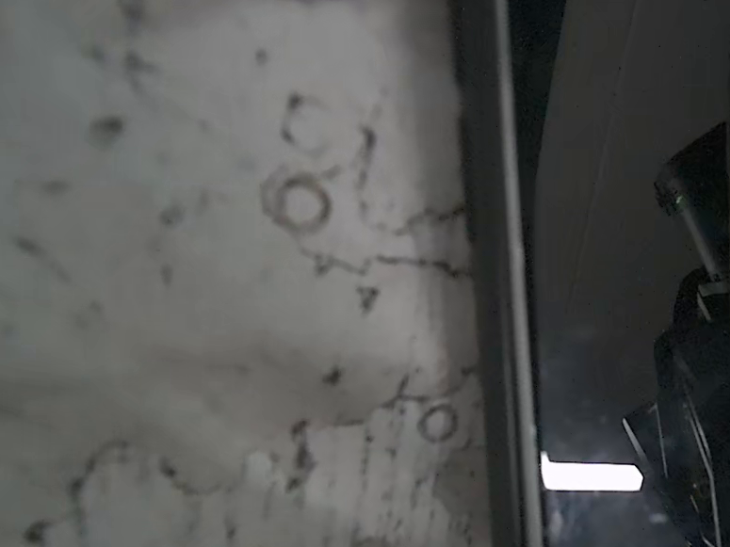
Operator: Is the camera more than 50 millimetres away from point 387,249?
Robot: Yes.
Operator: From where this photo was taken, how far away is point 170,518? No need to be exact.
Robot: Around 79 millimetres.
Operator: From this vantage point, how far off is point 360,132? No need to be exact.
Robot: Around 67 millimetres.
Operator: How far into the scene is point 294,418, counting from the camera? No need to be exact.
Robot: Around 77 millimetres.
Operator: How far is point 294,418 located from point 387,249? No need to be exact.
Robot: Around 22 millimetres.
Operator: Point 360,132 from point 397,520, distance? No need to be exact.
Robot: Around 48 millimetres.
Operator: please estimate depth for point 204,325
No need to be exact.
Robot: Around 72 millimetres.
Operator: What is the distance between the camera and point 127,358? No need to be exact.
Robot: Around 72 millimetres.
